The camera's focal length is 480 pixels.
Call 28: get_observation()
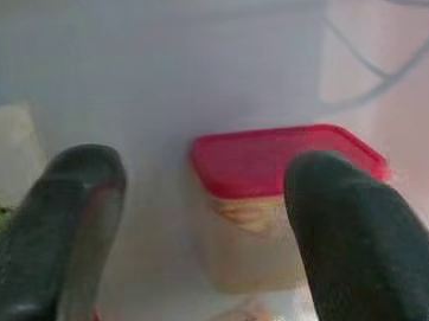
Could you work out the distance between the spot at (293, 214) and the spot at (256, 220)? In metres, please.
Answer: 0.167 m
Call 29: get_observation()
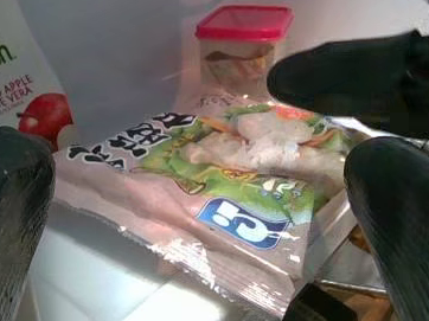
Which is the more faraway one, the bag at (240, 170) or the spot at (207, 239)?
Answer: The bag at (240, 170)
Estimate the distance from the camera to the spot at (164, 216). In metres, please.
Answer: 0.219 m
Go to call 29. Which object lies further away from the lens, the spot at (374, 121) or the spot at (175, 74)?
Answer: The spot at (175, 74)
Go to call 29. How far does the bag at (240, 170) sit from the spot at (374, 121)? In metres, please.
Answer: 0.087 m
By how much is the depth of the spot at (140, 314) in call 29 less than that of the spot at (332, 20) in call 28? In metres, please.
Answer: 0.119 m
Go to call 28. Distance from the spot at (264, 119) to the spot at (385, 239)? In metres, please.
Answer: 0.256 m
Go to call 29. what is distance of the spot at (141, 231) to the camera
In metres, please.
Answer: 0.215 m
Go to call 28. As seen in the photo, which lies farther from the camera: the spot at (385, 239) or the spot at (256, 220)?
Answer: The spot at (256, 220)
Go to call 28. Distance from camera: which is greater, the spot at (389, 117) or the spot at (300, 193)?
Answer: The spot at (389, 117)
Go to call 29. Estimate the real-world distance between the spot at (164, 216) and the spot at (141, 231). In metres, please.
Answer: 0.012 m
